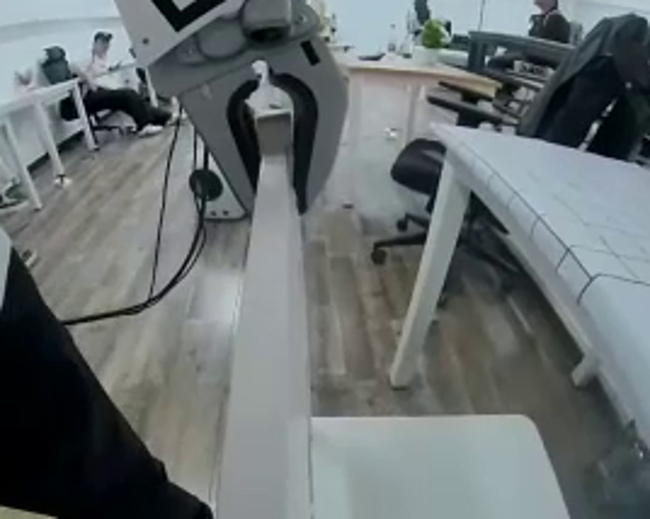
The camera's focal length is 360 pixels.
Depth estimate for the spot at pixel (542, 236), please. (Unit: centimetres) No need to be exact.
That's 43 centimetres.
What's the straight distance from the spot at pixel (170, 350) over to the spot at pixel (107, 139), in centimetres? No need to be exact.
Just about 365 centimetres.
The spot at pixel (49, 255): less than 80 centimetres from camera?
No
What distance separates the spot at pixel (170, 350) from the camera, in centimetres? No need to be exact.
About 120 centimetres.
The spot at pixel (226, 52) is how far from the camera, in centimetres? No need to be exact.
I'd say 21 centimetres.
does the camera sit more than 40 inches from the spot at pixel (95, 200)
Yes
